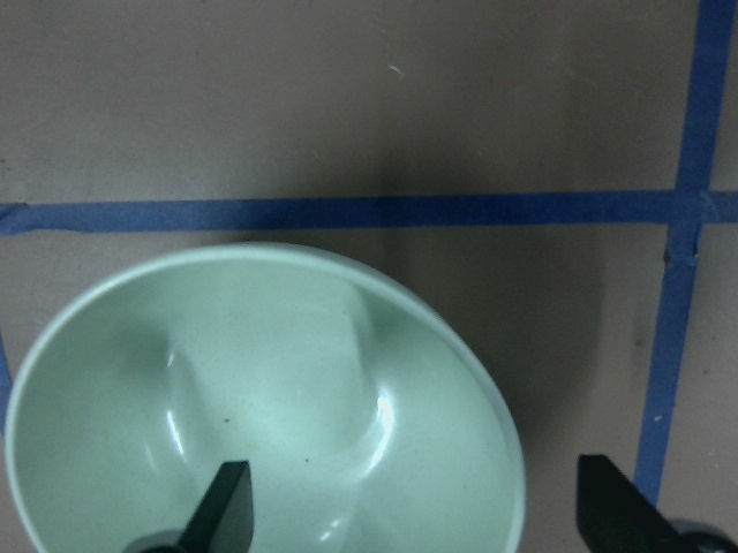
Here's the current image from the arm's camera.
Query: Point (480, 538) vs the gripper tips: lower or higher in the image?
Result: lower
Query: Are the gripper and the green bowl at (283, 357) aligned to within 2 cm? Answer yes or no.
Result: no
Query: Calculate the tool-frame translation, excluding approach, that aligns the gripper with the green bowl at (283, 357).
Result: left by 4.2 cm, up by 2.7 cm
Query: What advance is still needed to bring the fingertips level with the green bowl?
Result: roughly 2.6 cm
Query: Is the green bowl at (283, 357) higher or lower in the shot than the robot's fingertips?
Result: higher
